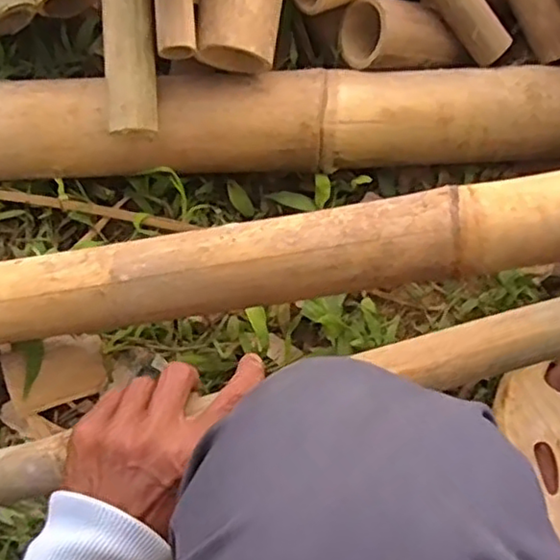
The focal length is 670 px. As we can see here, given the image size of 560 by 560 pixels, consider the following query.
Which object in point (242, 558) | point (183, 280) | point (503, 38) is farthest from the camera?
point (503, 38)

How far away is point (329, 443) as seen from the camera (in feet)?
0.586

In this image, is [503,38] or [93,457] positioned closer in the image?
[93,457]

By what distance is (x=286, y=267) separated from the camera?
1.516 ft

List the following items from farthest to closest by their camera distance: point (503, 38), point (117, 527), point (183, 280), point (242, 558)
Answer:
1. point (503, 38)
2. point (183, 280)
3. point (117, 527)
4. point (242, 558)

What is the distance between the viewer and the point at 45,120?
1.777 ft

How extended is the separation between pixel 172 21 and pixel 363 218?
0.704 ft

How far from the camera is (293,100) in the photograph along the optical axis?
1.812ft

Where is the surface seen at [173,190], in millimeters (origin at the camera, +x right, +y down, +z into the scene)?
(-97, -81, 602)

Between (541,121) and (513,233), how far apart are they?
0.598 feet

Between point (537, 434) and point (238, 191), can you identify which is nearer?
point (537, 434)

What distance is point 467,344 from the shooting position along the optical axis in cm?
37.8

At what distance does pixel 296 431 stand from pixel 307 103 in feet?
1.358

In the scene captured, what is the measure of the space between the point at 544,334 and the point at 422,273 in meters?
0.115

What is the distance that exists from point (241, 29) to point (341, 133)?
11.8 centimetres

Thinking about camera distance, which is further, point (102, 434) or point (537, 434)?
point (537, 434)

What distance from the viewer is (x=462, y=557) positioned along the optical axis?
0.545ft

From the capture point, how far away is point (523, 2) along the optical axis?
1.901 feet

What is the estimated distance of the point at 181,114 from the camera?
1.799 feet

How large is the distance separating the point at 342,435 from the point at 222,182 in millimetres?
463

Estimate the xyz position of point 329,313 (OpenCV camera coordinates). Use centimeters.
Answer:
(4.4, 2.9, 58.3)

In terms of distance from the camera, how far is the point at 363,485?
6.67 inches

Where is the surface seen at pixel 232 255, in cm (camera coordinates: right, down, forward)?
(-3.3, -1.8, 46.7)
